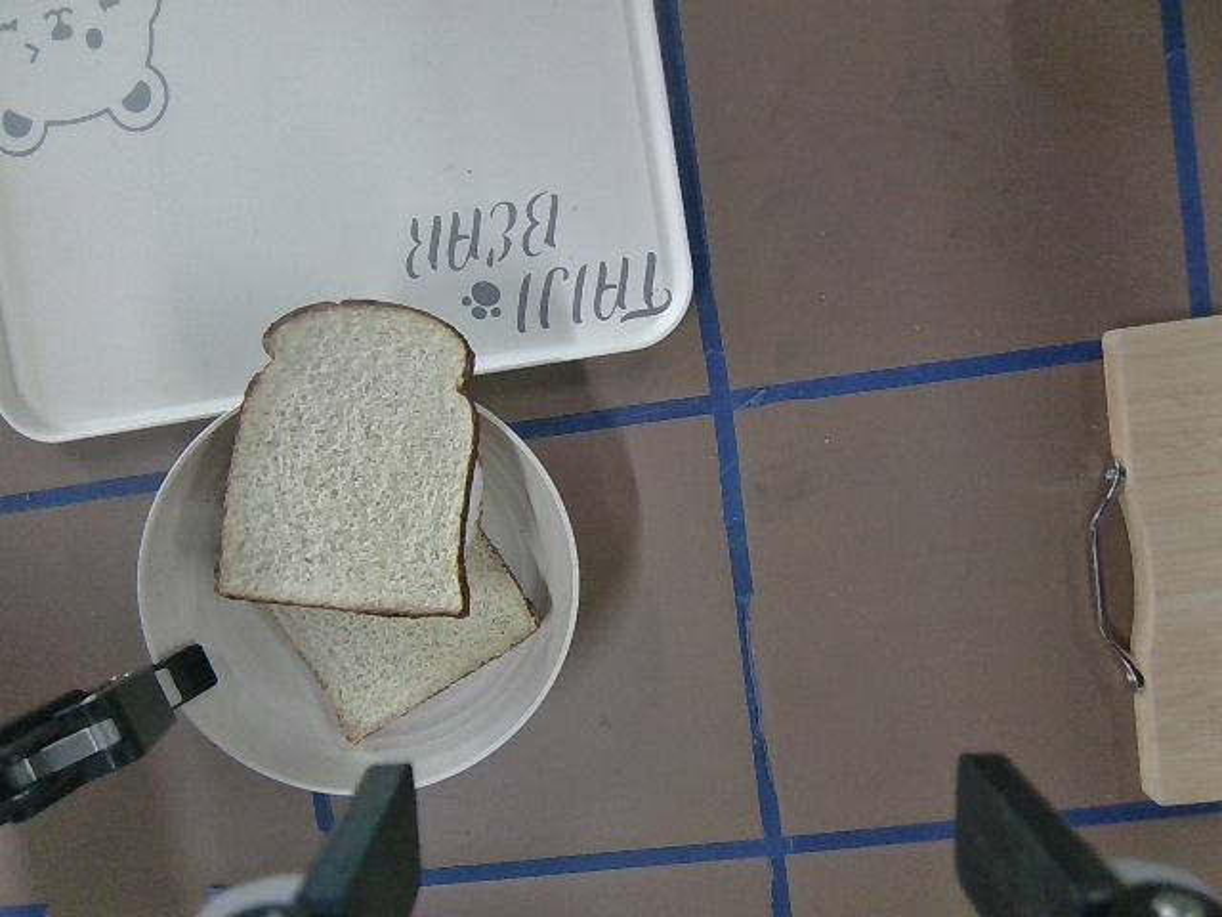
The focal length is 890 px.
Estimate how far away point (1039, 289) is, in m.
0.438
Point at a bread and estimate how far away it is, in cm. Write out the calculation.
Location: (354, 449)
Edges: (340, 608), (369, 302)
Size in the image = sqrt((369 - 340)^2 + (608 - 302)^2) = 307 px
True size: about 13.2 cm
Depth = focal length * true size / size in the image = 890 * 13.2 / 307 = 38.3 cm
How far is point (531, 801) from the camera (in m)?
0.485
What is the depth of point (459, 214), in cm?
45.7
